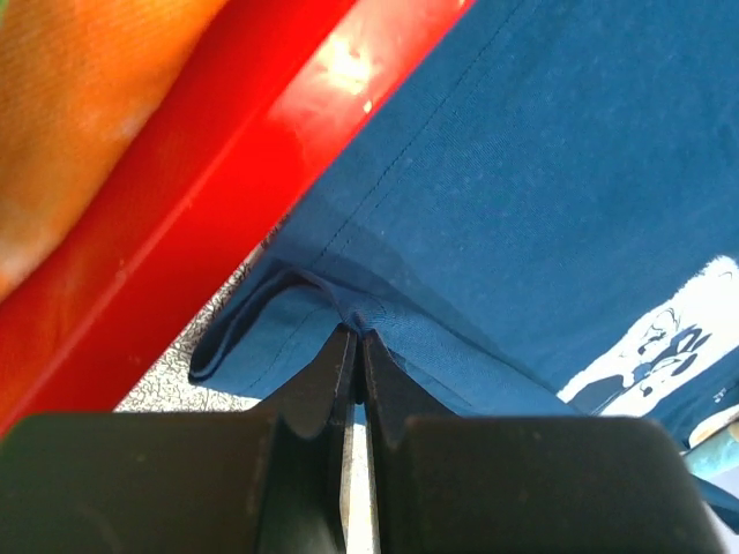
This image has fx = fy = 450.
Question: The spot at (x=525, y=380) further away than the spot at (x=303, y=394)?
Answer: yes

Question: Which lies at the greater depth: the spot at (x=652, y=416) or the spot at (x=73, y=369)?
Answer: the spot at (x=652, y=416)

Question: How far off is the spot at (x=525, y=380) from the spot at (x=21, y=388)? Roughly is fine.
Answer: 27 centimetres

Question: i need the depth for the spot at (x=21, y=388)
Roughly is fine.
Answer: 7 centimetres

